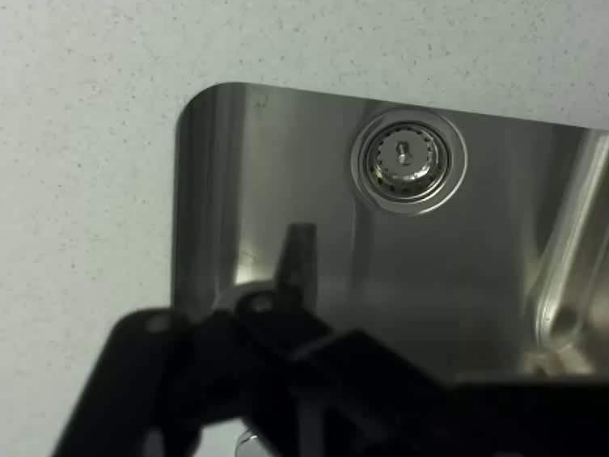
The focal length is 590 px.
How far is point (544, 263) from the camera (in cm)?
62.8
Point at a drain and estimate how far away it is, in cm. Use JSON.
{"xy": [408, 150], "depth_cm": 60.7}
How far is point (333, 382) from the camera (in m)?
0.087
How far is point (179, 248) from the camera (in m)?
0.468
